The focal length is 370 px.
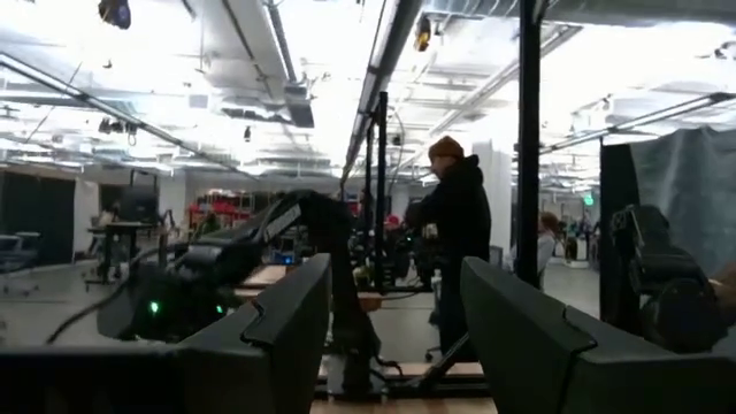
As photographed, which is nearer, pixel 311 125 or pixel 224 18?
pixel 224 18

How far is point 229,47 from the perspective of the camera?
4092mm

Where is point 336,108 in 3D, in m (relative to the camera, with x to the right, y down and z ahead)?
(-0.497, -1.480, 5.409)

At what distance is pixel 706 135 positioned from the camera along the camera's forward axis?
219.4 cm

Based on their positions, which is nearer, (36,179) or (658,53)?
(658,53)

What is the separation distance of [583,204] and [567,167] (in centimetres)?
55.0

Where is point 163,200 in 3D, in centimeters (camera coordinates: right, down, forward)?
(-314.6, -15.2, 563.9)

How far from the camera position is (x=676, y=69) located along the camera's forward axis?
360.6 cm

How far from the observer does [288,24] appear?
358.4 cm

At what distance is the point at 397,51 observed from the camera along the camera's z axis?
107.33 inches

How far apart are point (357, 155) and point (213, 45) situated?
2361 mm

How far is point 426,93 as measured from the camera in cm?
493.3

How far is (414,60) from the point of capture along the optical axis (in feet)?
13.85

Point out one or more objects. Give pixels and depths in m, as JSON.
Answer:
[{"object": "person", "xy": [459, 219], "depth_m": 2.026}]

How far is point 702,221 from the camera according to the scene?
2156 millimetres

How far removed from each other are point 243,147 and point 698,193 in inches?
209.45

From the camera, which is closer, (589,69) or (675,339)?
(675,339)

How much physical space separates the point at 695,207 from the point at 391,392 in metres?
2.38
